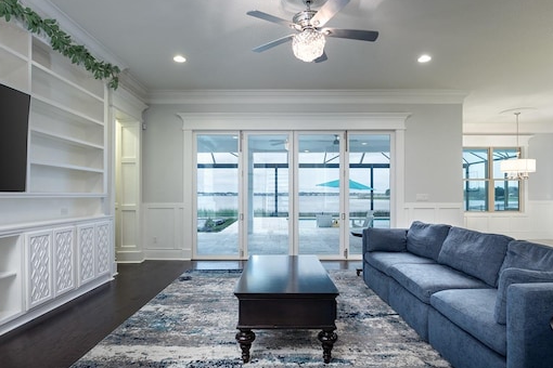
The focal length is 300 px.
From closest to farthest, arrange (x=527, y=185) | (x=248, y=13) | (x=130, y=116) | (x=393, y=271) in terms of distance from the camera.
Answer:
(x=248, y=13) < (x=393, y=271) < (x=130, y=116) < (x=527, y=185)

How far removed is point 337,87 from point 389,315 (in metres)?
3.67

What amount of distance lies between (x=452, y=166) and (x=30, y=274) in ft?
19.9

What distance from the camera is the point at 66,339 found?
2.44 metres

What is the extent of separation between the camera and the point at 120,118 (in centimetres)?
504

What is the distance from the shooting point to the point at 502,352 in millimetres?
1548

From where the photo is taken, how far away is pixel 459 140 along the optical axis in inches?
211

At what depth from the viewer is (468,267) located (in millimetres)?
2579

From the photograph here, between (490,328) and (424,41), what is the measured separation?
3179mm

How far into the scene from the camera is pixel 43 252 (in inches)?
115

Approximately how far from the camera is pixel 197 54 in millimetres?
3929

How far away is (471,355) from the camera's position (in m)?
1.78

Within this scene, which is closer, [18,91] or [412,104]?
[18,91]

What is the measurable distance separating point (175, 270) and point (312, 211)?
247cm

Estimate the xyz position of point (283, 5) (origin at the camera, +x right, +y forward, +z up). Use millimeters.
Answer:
(66, 2857, 1655)

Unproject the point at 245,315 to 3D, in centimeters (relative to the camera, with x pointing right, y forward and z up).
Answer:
(-21, 207, -91)

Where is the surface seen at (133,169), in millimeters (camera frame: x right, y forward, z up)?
(-2455, 5246, 247)

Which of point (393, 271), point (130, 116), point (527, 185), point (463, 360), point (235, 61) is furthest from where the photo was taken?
point (527, 185)

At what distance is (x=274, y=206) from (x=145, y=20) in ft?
10.9

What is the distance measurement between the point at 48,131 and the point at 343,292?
3650mm

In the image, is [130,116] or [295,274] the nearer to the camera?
[295,274]

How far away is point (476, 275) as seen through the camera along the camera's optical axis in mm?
2486

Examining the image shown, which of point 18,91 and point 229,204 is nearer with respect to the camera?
point 18,91
